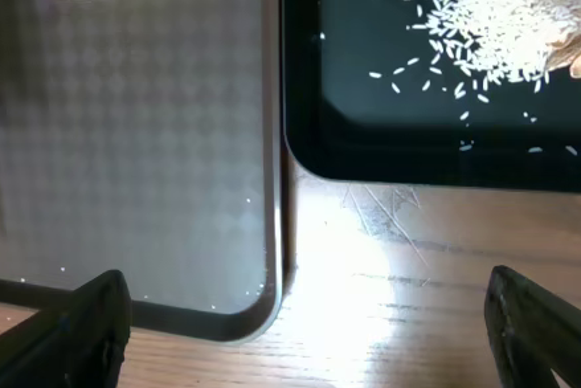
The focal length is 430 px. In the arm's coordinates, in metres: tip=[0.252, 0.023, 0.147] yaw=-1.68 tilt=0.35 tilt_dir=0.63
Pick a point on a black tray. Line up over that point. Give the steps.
Black tray: pixel (369, 133)
Spot straight below the gripper: (360, 177)
Error right in the picture ≈ 0.001 m
Error up in the picture ≈ 0.018 m
Picture right, in the arm's axes = (cos(yaw), sin(yaw)) = (cos(-1.68), sin(-1.68)) = (-0.109, -0.994)
Picture up, in the arm's axes = (-sin(yaw), cos(yaw)) = (0.994, -0.109)
Move = error right × picture right + error up × picture up = 0.001 × (-0.109, -0.994) + 0.018 × (0.994, -0.109) = (0.018, -0.003) m
Goal = tip + move = (0.252, 0.023) + (0.018, -0.003) = (0.270, 0.020) m
Distance to move = √(0.018² + (-0.003)²) = 0.018 m
Lined up to begin with (within 0.02 m)? 0.018 < 0.02, so yes
